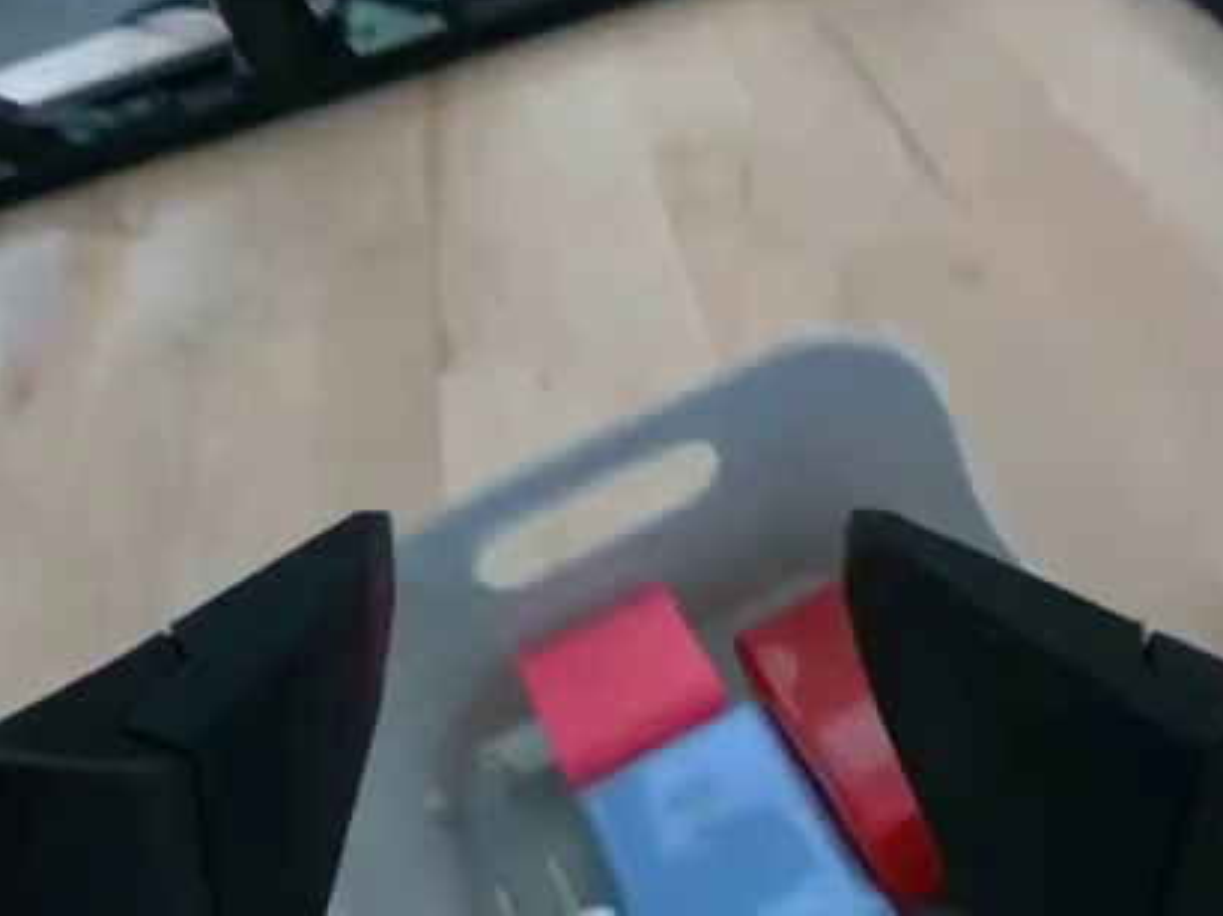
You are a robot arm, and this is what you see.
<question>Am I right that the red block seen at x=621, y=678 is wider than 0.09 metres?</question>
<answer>no</answer>
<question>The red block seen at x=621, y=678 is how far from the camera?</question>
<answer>Roughly 20.9 centimetres.</answer>
